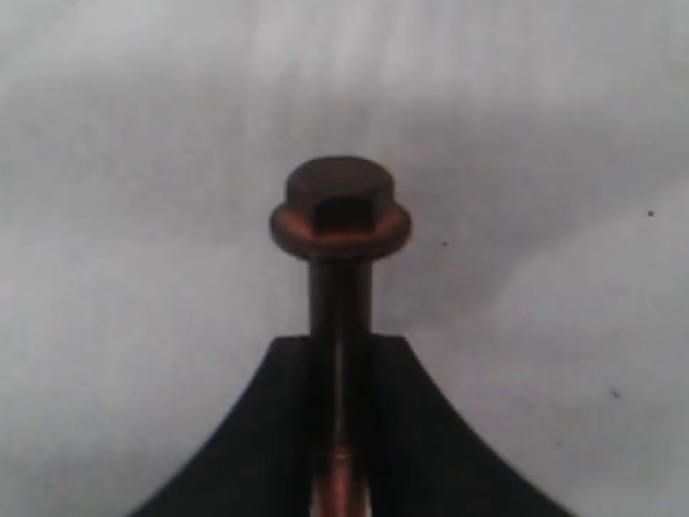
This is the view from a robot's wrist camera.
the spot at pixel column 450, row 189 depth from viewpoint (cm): 13.8
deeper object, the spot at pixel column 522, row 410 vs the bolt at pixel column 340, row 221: spot at pixel column 522, row 410
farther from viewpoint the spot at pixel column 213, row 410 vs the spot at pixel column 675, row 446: spot at pixel column 675, row 446
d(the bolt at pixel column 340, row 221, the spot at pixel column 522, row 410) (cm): 8.6
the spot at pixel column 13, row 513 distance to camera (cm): 14.6
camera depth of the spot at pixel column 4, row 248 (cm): 12.7
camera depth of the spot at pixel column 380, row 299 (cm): 14.4
